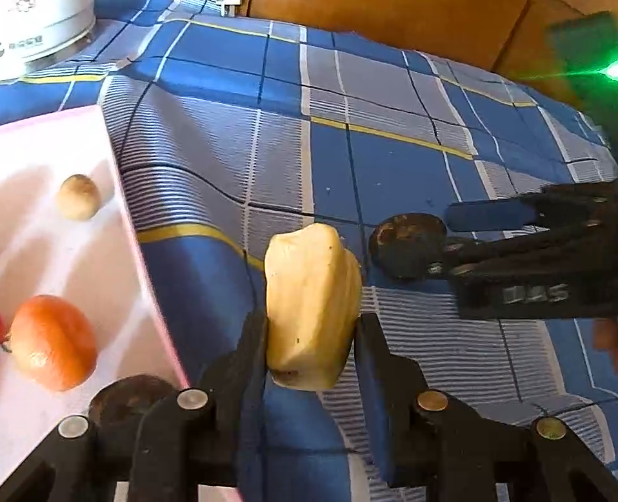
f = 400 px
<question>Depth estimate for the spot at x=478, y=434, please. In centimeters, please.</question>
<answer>about 6.9 cm</answer>
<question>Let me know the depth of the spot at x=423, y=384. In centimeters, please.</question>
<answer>about 8.8 cm</answer>
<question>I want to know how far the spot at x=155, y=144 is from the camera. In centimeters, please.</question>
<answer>about 23.5 cm</answer>
